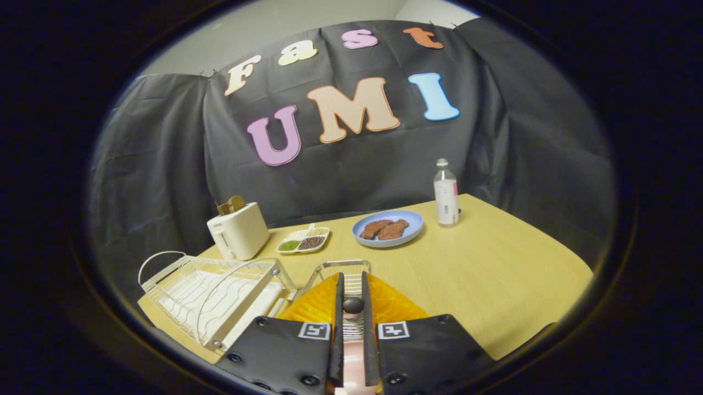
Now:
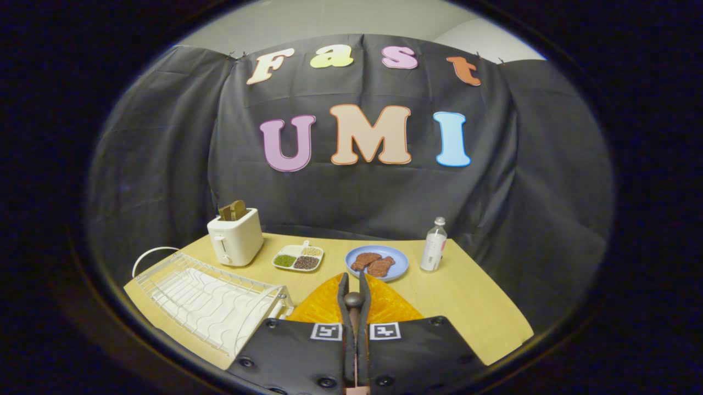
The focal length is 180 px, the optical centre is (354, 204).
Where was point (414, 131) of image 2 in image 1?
[395, 97]
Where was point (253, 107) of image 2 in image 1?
[236, 114]
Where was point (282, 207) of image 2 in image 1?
[285, 201]
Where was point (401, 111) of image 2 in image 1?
[375, 81]
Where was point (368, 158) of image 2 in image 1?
[356, 130]
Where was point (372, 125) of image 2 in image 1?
[351, 99]
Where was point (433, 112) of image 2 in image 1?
[407, 77]
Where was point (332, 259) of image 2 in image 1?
[338, 235]
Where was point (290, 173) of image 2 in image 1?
[285, 164]
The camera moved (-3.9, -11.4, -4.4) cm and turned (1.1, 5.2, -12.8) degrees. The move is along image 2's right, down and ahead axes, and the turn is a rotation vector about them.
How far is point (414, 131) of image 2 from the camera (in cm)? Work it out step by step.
Same point in image 1: (395, 97)
Lens distortion: too large to triangulate
Depth by eye ~ 72.7 cm
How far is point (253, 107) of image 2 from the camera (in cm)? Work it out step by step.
Same point in image 1: (236, 114)
Lens distortion: too large to triangulate
Depth by eye ~ 74.4 cm
